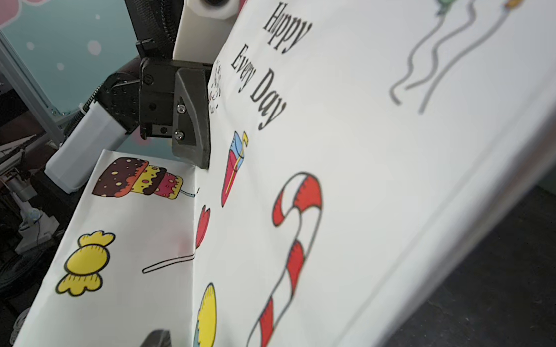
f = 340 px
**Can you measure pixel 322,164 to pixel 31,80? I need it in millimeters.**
That's roughly 791 millimeters.

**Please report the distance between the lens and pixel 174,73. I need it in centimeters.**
Estimated at 24.6 centimeters.

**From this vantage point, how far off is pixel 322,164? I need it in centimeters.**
Its depth is about 8.4 centimeters.

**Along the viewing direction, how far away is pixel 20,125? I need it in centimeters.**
75.6 centimeters from the camera.

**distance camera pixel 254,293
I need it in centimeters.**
That's 9.9 centimeters.

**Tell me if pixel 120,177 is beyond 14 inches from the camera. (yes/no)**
No

